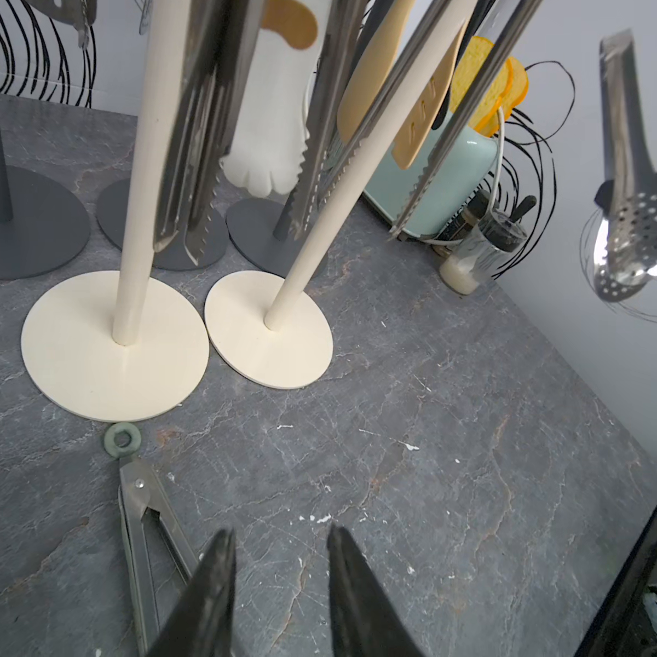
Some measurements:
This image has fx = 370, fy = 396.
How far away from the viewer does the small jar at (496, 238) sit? Close to 513 mm.
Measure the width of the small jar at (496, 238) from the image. Somewhere near 62 mm.
